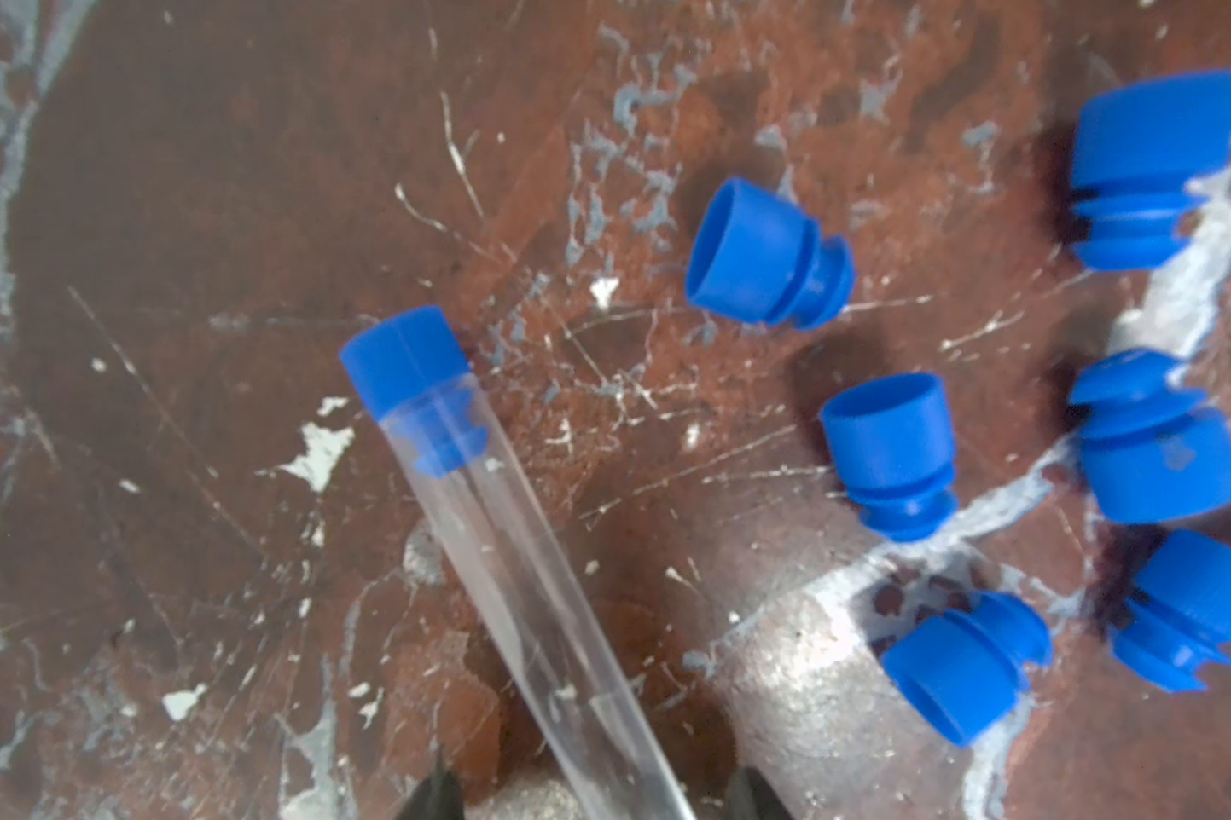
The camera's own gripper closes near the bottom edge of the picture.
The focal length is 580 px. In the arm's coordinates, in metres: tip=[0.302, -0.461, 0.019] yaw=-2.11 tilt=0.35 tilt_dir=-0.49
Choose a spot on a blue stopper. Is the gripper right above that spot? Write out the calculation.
Blue stopper: at (406, 357)
Spot straight below the gripper: (591, 798)
Gap right in the picture ≈ -0.024 m
Gap up in the picture ≈ 0.067 m
Picture right, in the arm's axes = (cos(yaw), sin(yaw)) = (cos(-2.11), sin(-2.11)) = (-0.513, -0.858)
Picture up, in the arm's axes = (-sin(yaw), cos(yaw)) = (0.858, -0.513)
Move = gap right × picture right + gap up × picture up = -0.024 × (-0.513, -0.858) + 0.067 × (0.858, -0.513) = (0.070, -0.014) m
Target = tip + move = (0.302, -0.461) + (0.070, -0.014) = (0.372, -0.475) m
Length of the move = √(0.070² + (-0.014)²) = 0.071 m
Lined up (within 0.02 m)? 0.071 ≥ 0.02, so no
